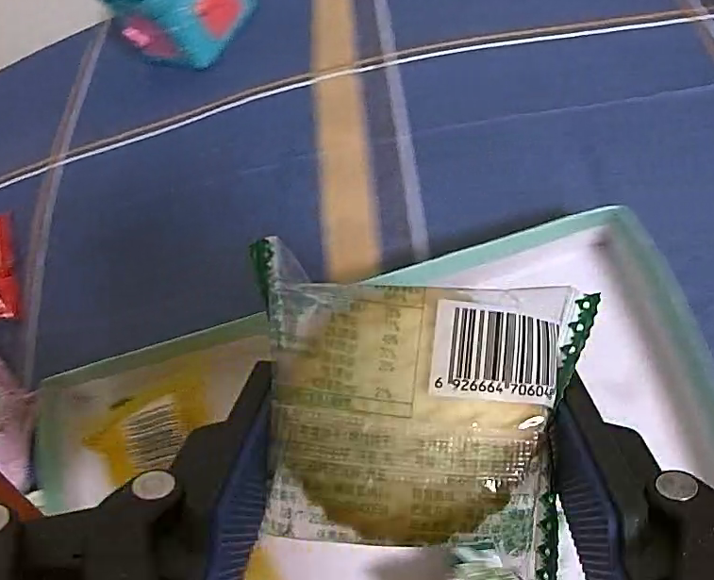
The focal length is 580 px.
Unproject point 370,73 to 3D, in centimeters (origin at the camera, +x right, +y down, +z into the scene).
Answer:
(0.7, -12.5, 31.9)

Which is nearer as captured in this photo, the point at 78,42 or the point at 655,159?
the point at 655,159

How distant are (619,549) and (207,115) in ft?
1.090

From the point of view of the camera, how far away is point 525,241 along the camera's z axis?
23.3 centimetres

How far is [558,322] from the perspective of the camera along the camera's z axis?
0.107 m

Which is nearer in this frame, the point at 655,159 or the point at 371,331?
the point at 371,331

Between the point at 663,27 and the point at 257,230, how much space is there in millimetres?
264

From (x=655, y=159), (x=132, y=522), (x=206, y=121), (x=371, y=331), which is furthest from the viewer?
(x=206, y=121)

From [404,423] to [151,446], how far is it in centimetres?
14.8

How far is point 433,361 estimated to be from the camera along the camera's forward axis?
10.3 cm

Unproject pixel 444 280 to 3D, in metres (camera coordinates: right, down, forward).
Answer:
(0.037, -0.004, 0.246)

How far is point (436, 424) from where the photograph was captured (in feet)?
0.329

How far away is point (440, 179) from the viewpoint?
0.281m

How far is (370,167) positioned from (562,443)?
0.717ft

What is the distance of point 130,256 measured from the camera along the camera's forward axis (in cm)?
31.3

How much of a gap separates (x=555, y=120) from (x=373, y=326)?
217mm

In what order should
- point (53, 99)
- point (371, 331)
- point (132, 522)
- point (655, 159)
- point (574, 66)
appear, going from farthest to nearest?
point (53, 99), point (574, 66), point (655, 159), point (371, 331), point (132, 522)

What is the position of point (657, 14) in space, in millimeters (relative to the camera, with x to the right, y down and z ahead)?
(182, -164, 289)

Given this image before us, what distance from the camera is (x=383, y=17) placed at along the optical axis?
0.336m

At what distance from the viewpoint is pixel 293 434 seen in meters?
0.106

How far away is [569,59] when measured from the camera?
11.42 inches

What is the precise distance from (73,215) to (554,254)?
0.286 m

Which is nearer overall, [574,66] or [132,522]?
[132,522]
